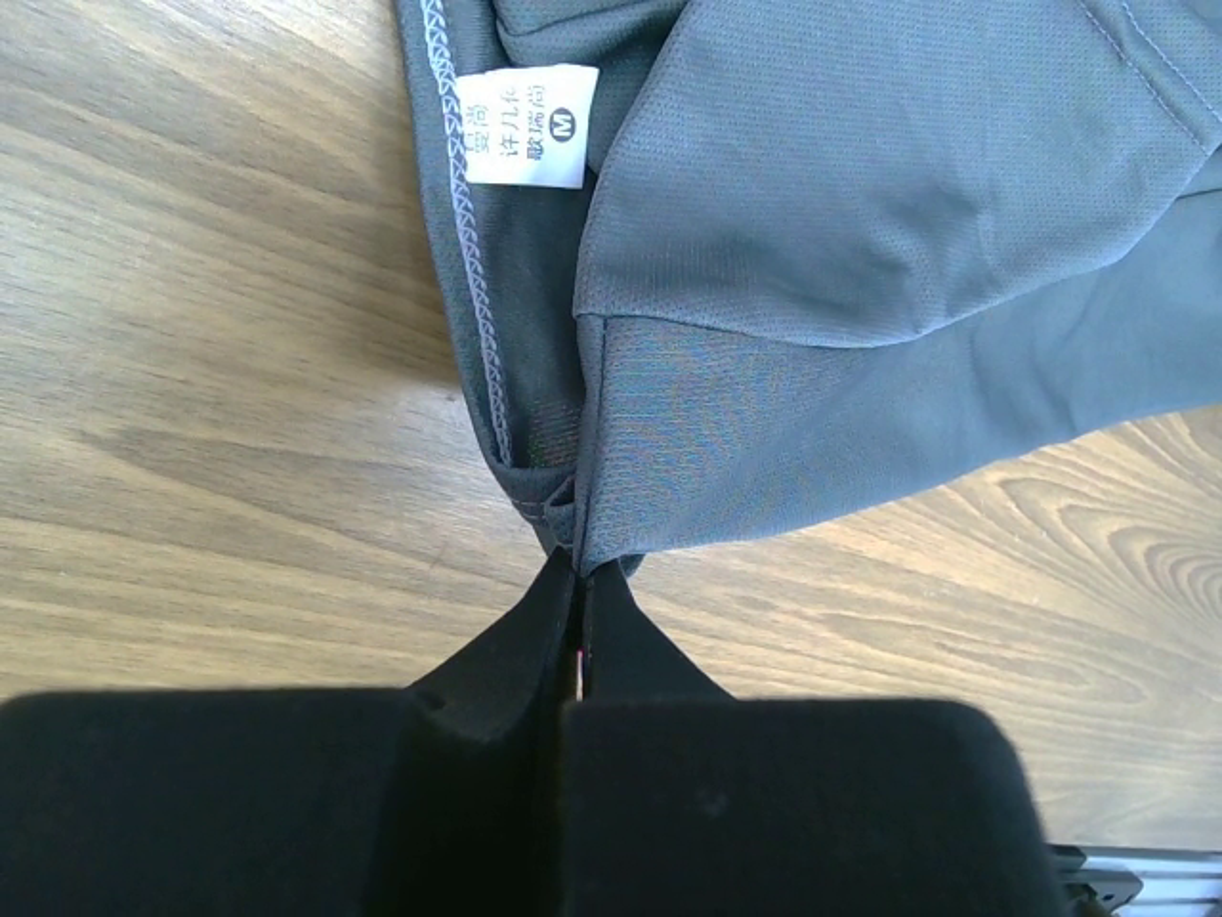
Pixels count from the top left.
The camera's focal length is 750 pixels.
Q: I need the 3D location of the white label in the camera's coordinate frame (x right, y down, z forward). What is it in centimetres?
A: (-2.0, -7.6, 16.2)
